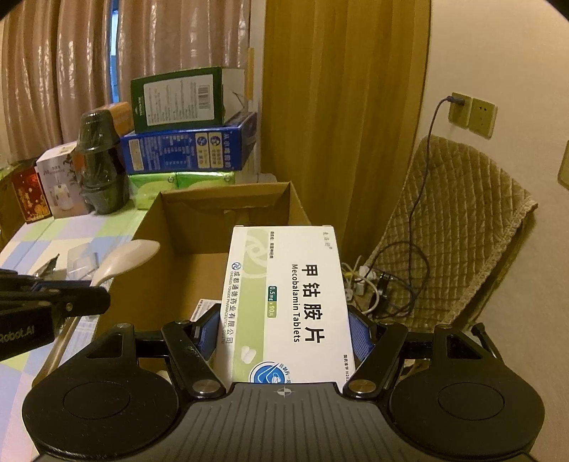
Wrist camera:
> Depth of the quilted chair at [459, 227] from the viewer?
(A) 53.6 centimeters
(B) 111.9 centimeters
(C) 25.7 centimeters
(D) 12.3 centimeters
A
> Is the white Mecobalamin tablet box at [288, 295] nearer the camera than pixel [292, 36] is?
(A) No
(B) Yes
B
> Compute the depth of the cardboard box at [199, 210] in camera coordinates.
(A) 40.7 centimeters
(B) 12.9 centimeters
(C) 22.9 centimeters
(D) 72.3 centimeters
A
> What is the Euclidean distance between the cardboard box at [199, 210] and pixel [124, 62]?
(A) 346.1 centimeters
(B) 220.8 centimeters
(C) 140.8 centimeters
C
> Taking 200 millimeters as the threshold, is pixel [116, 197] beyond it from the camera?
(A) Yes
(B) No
A
